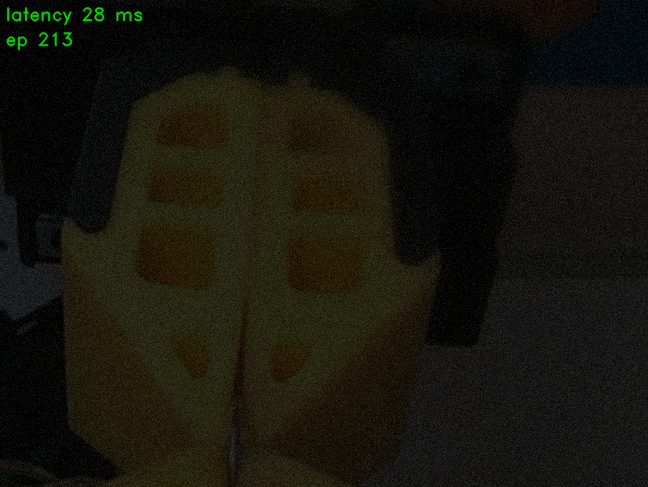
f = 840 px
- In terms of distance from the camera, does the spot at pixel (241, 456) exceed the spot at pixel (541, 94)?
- No.
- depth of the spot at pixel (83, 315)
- Around 10.5 centimetres.
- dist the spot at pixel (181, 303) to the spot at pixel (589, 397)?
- Around 57.1 centimetres.
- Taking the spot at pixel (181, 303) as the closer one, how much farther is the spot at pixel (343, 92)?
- Around 2.8 centimetres.
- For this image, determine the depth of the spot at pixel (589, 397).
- Around 62.4 centimetres.
